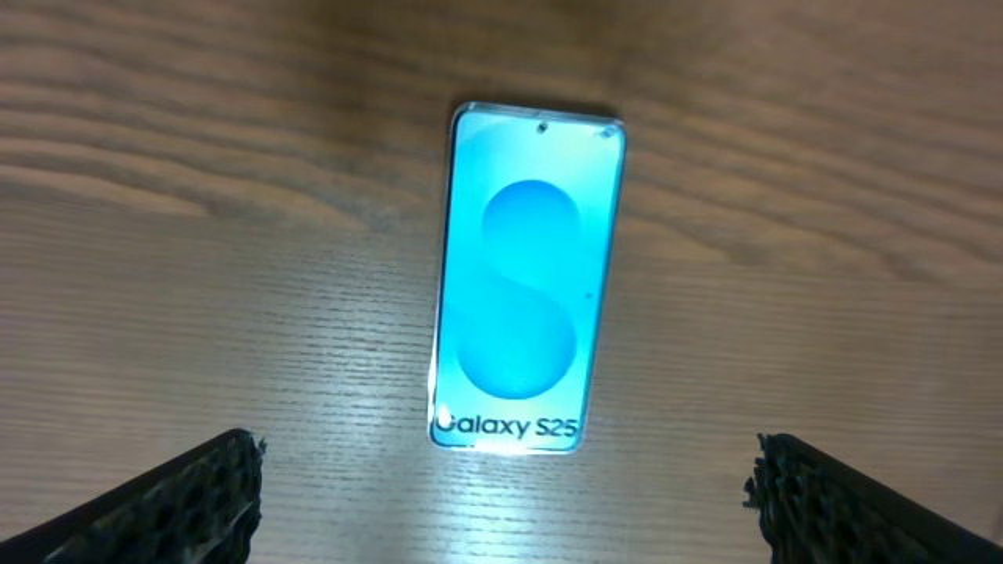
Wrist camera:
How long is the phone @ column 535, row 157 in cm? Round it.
Approximately 15 centimetres.
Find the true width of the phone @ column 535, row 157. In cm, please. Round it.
Around 7 centimetres across.
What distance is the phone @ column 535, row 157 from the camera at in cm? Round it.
Around 20 centimetres.
